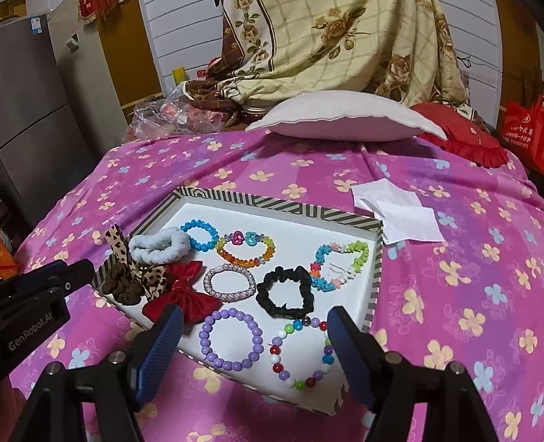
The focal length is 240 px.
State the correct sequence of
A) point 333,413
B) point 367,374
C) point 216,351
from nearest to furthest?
point 367,374 → point 333,413 → point 216,351

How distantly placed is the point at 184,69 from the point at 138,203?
93.9 centimetres

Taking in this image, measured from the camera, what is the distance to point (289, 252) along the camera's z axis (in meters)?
0.300

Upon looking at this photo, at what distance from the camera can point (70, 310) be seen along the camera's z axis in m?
0.251

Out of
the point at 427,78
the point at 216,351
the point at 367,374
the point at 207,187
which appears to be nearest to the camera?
the point at 367,374

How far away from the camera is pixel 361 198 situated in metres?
0.328

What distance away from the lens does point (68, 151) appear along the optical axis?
0.981 m

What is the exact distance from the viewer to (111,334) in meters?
0.224

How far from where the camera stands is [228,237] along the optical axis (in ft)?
1.069

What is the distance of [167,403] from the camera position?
0.540 feet

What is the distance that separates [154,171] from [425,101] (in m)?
0.967

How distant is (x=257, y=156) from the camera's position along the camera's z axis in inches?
20.81

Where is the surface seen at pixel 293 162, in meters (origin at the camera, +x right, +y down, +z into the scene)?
(0.045, -0.123, 0.490)

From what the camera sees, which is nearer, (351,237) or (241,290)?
(241,290)

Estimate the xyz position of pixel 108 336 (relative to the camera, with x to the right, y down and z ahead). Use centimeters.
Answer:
(-20.1, 14.0, 22.2)

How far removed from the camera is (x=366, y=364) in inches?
2.57

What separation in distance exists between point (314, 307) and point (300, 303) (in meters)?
0.015

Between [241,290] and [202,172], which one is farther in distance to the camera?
[202,172]

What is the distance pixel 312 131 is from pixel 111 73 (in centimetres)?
133.3

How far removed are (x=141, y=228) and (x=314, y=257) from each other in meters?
0.255

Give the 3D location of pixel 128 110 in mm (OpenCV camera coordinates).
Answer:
(-840, -694, 1153)

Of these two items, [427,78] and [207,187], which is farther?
[427,78]

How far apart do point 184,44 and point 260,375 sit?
1.312m
